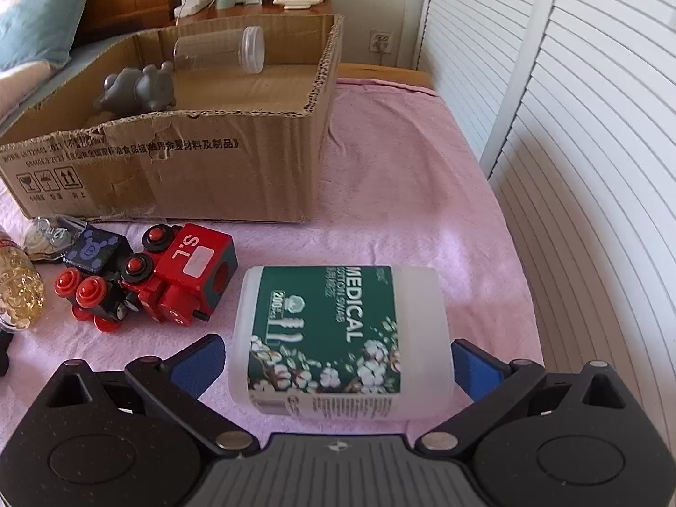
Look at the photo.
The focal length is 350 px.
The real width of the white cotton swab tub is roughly 82 mm.
